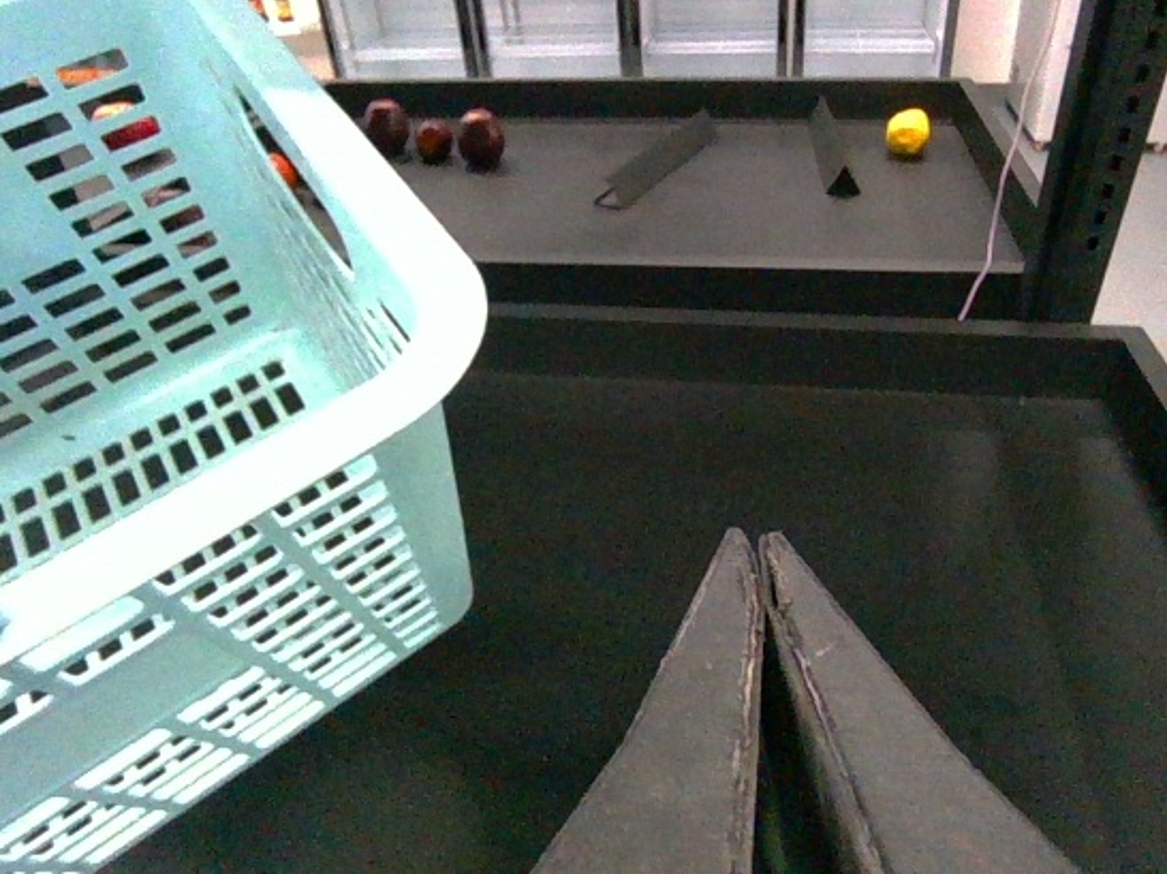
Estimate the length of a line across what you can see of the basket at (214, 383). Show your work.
True span ≈ 27.4 cm
Edges: (243, 1), (243, 770)
Span in pixels = 770 − 1 = 769 px
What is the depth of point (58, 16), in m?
0.325
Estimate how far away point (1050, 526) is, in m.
0.669
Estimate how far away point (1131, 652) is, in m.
0.565
